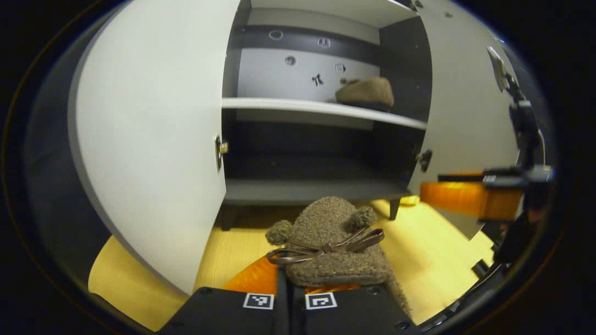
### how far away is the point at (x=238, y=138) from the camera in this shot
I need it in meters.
roughly 0.56m

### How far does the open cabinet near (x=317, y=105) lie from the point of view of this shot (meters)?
roughly 0.29m

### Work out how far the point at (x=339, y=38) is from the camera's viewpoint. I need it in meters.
roughly 0.45m

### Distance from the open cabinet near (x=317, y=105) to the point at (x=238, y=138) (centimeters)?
roughly 35cm

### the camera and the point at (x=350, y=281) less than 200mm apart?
yes

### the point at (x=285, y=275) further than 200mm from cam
no

